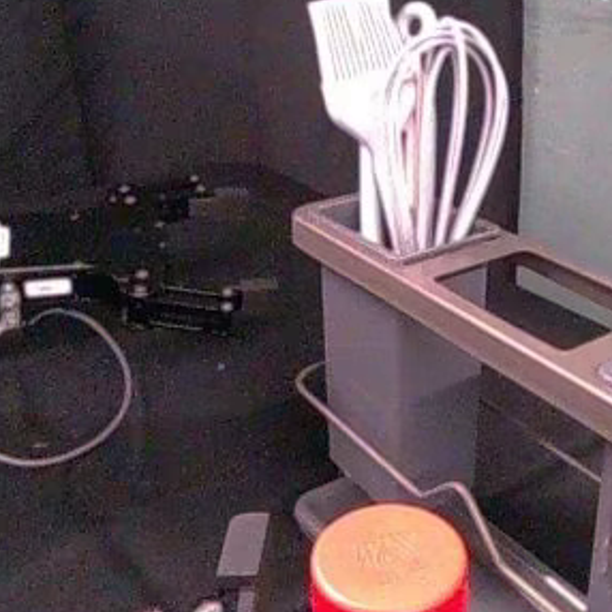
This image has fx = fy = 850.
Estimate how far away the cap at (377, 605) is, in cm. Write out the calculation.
True size ≈ 2.8 cm
Endpoints: (311, 605), (467, 605)
Apparent size = 467 − 311 = 156 px
Distance from the camera = focal length × true size ÷ apparent size = 850 × 2.8 ÷ 156 = 15.3 cm
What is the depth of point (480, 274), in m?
0.302
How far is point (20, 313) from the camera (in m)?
0.399
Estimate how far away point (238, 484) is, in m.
0.434
